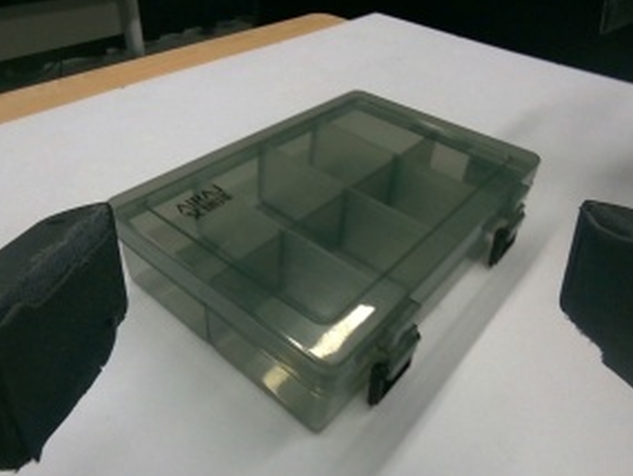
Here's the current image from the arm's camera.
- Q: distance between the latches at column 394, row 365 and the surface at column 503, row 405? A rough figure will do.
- 0.06 m.
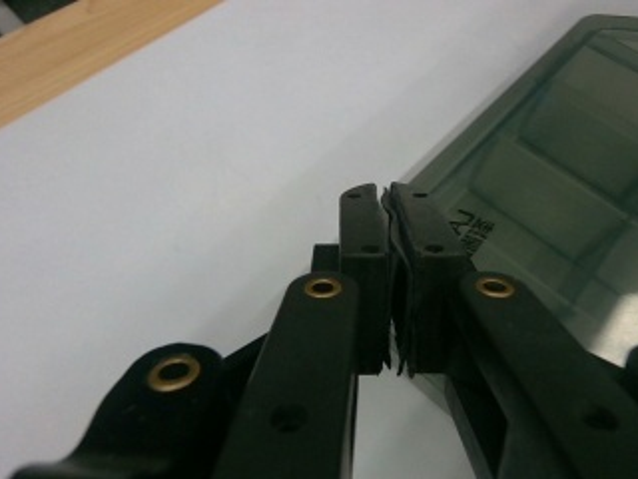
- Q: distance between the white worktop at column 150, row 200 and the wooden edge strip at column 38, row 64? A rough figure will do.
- 0.15 m.
